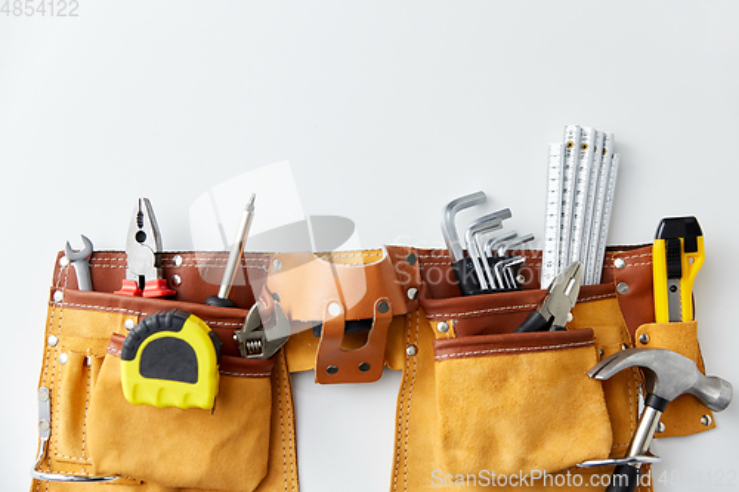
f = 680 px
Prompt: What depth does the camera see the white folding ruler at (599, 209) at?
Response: 564 mm

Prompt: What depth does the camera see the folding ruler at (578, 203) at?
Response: 560 mm

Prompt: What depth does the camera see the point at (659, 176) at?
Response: 594 mm

